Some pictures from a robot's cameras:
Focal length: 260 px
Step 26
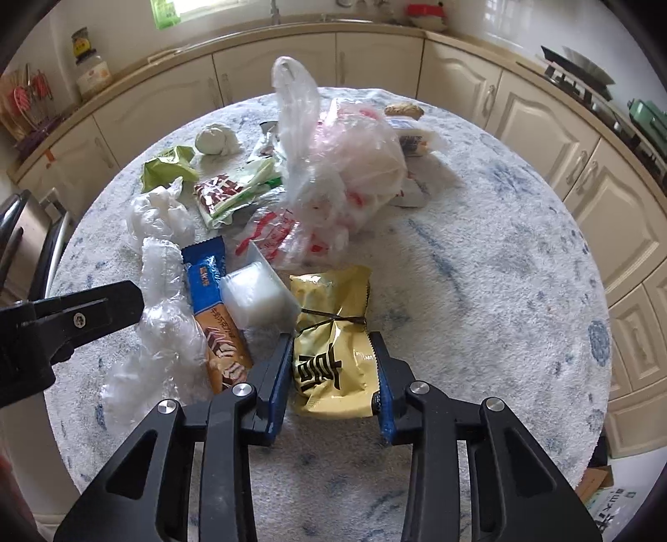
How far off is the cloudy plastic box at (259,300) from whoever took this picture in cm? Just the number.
11.1

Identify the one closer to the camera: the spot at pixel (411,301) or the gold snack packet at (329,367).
gold snack packet at (329,367)

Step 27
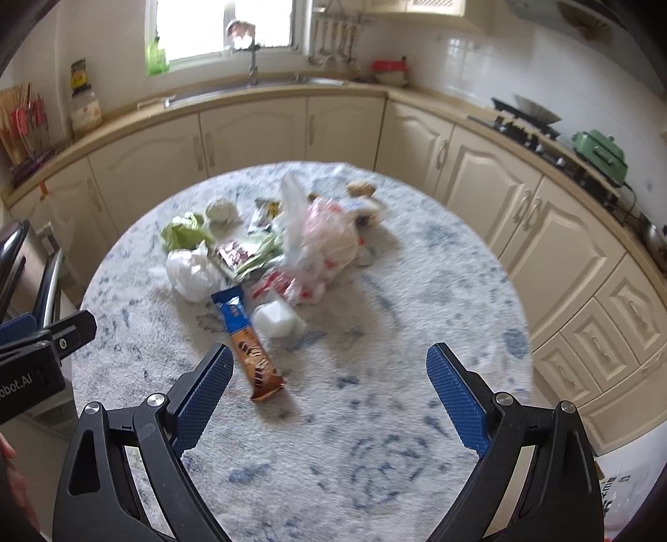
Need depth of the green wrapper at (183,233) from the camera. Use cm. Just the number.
26.6

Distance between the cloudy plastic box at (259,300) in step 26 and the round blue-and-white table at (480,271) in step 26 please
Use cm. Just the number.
13.4

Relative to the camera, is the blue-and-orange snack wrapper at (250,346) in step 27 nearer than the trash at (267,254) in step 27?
yes

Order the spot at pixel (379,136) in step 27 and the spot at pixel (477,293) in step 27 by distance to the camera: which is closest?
spot at pixel (477,293) in step 27

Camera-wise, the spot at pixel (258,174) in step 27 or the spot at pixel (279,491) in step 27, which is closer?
spot at pixel (279,491) in step 27

